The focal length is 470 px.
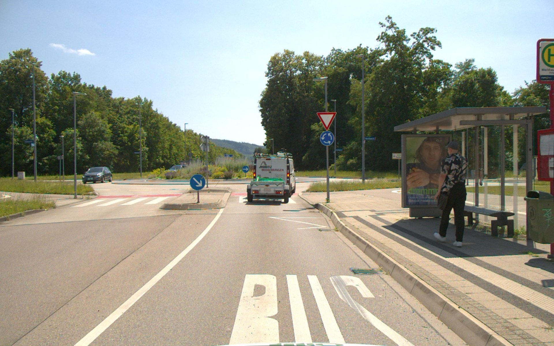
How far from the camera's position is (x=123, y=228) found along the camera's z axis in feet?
39.7

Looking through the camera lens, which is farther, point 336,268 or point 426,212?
point 426,212

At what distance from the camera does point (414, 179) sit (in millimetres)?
12332

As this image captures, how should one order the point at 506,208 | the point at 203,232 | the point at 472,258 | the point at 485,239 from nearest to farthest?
the point at 472,258 → the point at 485,239 → the point at 506,208 → the point at 203,232

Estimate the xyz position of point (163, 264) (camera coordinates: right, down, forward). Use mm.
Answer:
(-1870, 1430, 7386)

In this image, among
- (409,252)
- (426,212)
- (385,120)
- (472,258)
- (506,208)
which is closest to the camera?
(472,258)

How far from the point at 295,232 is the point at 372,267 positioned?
4295mm

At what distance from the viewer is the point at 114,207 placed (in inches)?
740

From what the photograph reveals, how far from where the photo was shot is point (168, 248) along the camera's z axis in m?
8.94

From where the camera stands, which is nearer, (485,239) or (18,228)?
(485,239)

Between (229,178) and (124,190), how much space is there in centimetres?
995

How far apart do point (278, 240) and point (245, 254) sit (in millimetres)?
1964

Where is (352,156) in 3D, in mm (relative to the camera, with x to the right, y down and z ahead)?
(10320, -1980, 68218)

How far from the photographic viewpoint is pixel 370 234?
32.9 ft

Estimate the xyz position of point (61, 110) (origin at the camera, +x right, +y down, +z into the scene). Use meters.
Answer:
(-35.66, -9.19, 75.34)

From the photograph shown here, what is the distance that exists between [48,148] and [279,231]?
68225 millimetres

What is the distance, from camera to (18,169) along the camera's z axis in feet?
216

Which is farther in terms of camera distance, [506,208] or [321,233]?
[321,233]

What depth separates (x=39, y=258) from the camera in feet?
27.2

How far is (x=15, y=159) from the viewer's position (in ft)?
215

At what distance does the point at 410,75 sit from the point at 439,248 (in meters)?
55.0

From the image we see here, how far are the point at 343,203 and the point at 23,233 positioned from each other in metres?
10.4

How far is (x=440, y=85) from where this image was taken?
73.3m
